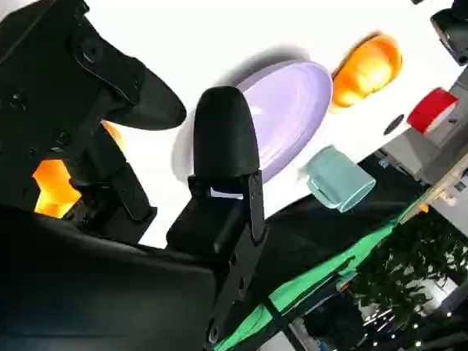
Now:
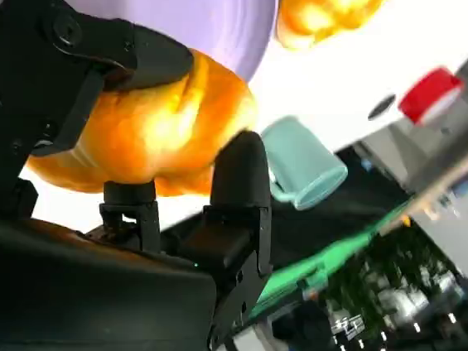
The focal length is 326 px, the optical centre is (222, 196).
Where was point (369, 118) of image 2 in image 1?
[385, 134]
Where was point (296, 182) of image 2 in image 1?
[340, 196]
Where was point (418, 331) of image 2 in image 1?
[449, 317]
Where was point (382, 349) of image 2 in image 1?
[414, 338]
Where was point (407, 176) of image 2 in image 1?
[421, 169]
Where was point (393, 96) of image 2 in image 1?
[402, 115]
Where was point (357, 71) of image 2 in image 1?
[375, 108]
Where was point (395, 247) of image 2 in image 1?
[417, 236]
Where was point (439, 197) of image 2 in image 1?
[454, 182]
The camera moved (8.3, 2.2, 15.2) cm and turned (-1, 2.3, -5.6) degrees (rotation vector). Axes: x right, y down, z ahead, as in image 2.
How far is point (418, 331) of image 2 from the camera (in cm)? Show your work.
In image 1: (449, 317)
Lens distortion: small
With the camera's turn undone = (449, 317) rotated by (1, -2.3, 5.6) degrees = (417, 328)
Shift in y = 328 − 331 = -3 px, too small to triangulate
Depth by eye ≈ 386.7 cm
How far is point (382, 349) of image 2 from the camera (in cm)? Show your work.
In image 1: (414, 338)
Lens distortion: small
With the camera's turn undone = (414, 338) rotated by (1, -2.3, 5.6) degrees = (381, 345)
Shift in y = 345 − 349 = -4 px, too small to triangulate
Depth by eye ≈ 401.8 cm
